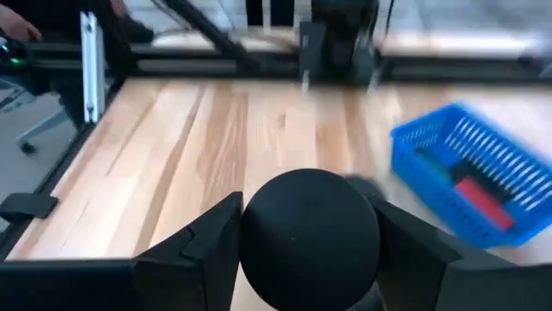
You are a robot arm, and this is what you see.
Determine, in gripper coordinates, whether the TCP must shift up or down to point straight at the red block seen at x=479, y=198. For pointing at the red block seen at x=479, y=198, the required vertical shift in the tool frame is down.
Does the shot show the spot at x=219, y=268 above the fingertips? Nope.
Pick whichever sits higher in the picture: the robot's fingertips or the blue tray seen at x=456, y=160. In the picture, the blue tray seen at x=456, y=160 appears higher than the robot's fingertips.
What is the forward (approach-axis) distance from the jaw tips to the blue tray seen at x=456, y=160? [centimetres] Around 23.5 centimetres forward.
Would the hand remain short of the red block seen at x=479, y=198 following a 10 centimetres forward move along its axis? Yep
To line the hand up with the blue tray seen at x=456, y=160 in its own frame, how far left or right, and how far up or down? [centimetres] In the gripper frame, pointing the fingers straight at the blue tray seen at x=456, y=160 calls for a shift of 21.7 centimetres right and 7.2 centimetres down.
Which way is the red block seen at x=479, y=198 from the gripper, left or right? Right, no doubt.
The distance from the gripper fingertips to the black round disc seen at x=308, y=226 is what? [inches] Around 0.9 inches, I'd say.
